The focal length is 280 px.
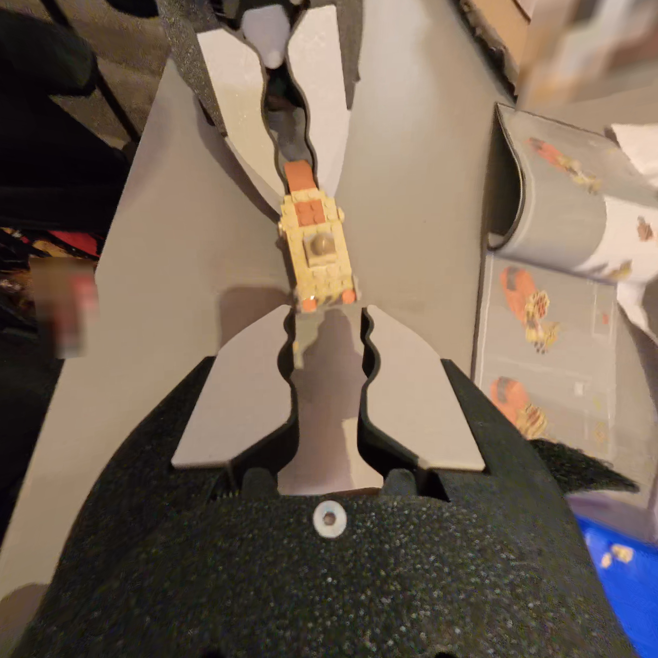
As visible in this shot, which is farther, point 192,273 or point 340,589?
point 192,273

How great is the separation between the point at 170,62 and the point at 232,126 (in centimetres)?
13.5

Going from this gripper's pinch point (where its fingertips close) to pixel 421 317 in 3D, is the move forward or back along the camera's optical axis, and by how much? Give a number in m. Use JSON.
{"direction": "forward", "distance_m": 0.070}

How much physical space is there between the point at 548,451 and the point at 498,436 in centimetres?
5.4

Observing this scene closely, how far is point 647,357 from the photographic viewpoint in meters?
0.239

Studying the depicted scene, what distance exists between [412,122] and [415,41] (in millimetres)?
85

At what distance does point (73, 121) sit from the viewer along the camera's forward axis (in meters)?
0.227

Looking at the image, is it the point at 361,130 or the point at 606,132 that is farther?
the point at 606,132

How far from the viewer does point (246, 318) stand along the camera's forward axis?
195mm

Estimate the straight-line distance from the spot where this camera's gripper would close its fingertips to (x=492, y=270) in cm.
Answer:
16.1

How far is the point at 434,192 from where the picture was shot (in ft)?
0.764

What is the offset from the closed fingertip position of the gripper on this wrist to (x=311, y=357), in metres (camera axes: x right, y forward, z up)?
(-0.012, 0.054, -0.030)

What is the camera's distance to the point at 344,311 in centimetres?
20.6

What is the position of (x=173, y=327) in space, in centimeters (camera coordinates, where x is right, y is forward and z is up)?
(-10.5, 18.7, 0.1)

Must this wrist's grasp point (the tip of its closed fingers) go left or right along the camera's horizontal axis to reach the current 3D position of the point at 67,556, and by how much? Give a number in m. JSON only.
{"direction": "left", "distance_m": 0.045}

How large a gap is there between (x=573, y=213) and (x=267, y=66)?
229 millimetres

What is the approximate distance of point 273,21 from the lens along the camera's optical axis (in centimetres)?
14.6

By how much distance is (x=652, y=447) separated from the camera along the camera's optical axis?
0.227 metres

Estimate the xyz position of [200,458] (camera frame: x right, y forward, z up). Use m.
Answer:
(-0.029, 0.063, -0.029)

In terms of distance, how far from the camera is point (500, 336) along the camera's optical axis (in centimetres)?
21.8

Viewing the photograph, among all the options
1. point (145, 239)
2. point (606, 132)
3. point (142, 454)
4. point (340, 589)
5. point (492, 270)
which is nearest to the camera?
point (340, 589)

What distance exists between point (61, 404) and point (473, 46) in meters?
0.446

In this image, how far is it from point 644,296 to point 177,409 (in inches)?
14.29

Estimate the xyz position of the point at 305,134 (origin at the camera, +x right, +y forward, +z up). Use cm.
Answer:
(-1.3, 15.7, 11.0)

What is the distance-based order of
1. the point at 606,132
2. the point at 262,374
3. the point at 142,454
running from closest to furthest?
the point at 142,454 → the point at 262,374 → the point at 606,132

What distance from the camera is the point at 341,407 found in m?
0.195

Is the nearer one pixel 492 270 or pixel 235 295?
pixel 235 295
